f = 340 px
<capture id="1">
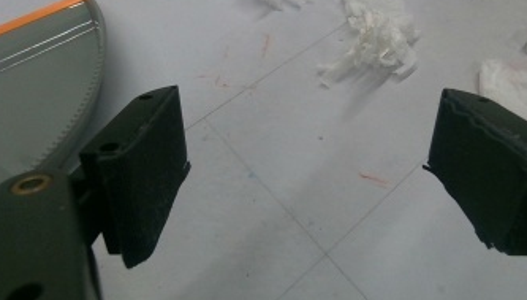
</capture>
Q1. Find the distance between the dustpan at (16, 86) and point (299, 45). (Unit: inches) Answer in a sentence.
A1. The distance is about 6 inches.

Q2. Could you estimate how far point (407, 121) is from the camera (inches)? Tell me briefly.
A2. Somewhere near 7 inches.

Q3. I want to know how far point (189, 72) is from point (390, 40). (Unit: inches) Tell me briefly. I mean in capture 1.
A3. ~4 inches

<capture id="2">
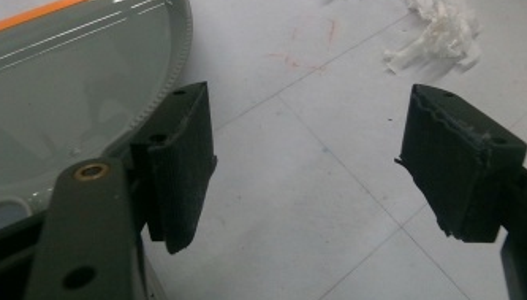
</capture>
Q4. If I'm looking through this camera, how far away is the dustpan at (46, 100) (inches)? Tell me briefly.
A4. Depth: 8 inches.

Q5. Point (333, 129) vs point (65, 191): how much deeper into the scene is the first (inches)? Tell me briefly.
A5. Estimated 4 inches.

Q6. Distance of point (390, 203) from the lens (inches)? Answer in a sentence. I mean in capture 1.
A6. I'd estimate 6 inches.

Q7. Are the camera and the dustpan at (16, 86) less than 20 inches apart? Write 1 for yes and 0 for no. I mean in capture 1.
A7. 1

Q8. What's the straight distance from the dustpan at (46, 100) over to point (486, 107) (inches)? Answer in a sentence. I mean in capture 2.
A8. It's about 9 inches.

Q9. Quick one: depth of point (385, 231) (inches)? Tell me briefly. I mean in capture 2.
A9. Looks like 6 inches.

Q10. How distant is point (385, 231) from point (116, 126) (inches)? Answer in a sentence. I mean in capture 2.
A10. They're about 6 inches apart.

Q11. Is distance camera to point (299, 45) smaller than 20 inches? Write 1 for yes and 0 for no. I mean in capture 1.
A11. 1

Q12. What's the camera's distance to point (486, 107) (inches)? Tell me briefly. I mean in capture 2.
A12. Estimated at 7 inches.

